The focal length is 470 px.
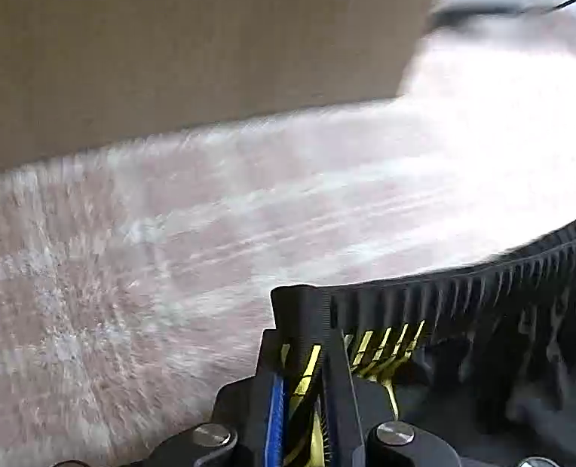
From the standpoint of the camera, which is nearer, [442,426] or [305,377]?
[305,377]

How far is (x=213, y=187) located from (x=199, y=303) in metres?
0.051

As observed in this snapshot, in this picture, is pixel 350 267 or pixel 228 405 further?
pixel 350 267

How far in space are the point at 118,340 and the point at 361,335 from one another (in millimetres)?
88

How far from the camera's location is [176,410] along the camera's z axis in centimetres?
15.8

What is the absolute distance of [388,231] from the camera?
0.689 ft

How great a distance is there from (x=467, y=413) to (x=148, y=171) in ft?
0.537

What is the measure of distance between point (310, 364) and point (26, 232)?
12.8 centimetres

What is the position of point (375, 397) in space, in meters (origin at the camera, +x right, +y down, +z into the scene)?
(0.019, 0.035, 0.094)

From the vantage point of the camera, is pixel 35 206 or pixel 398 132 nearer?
pixel 35 206

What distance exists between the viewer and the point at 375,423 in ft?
0.277

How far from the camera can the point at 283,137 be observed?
0.703ft

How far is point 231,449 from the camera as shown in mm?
74

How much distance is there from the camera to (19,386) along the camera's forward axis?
0.144 meters

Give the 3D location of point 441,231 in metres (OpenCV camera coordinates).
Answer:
(0.075, -0.001, 0.219)

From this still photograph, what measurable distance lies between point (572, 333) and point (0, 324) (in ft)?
0.807

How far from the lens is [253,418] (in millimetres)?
84

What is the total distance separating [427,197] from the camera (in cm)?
22.5

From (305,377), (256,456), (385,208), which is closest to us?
(256,456)

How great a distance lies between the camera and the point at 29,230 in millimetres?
164

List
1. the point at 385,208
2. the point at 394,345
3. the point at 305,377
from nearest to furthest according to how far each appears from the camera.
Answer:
the point at 305,377
the point at 394,345
the point at 385,208

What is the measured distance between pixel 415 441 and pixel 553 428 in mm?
143

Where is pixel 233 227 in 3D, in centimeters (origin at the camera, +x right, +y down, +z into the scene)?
(-2.3, -0.2, 19.1)
